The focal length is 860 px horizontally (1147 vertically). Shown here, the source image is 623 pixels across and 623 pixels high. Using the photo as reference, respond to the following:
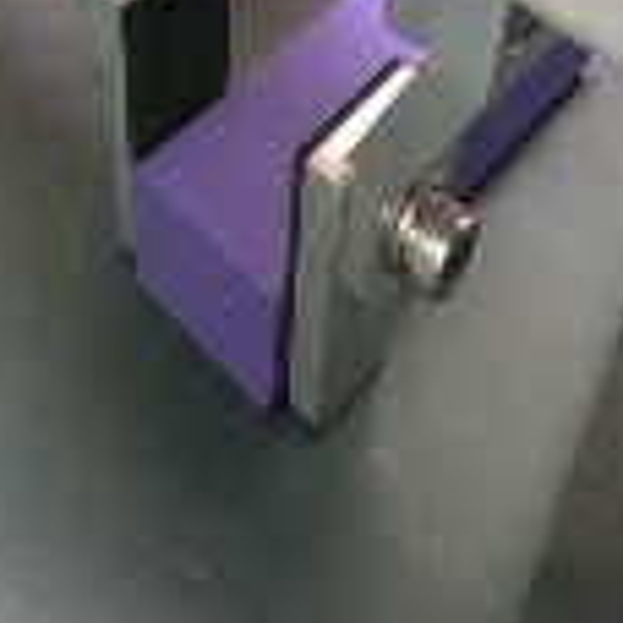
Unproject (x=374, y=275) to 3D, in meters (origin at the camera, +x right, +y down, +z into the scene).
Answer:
(0.008, -0.003, 0.114)

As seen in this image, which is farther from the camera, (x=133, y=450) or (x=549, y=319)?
(x=549, y=319)

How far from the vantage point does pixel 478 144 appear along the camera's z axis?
16.7 centimetres

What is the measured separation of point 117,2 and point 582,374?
0.292 ft

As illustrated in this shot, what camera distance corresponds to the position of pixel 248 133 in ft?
0.488

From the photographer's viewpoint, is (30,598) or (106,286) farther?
(106,286)

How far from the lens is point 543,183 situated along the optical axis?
0.175 metres

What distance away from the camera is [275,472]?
135 mm

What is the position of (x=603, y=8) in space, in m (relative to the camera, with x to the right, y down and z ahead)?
(0.023, -0.018, 0.073)

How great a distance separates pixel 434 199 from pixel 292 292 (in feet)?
0.107

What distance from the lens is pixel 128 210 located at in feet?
0.493

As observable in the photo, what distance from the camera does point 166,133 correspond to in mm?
149

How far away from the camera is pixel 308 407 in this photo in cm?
13.7

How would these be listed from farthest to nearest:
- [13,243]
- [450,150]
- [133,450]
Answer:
[13,243] → [133,450] → [450,150]

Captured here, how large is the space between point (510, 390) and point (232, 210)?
0.171ft

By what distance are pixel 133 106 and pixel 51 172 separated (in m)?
0.033

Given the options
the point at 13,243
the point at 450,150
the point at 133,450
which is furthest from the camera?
the point at 13,243

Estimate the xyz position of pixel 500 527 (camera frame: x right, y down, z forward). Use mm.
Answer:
(29, 25, 134)

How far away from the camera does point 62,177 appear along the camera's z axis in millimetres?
165

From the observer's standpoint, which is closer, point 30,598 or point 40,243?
point 30,598

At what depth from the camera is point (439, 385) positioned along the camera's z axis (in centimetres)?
14.7

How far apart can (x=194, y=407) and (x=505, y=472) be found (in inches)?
2.00
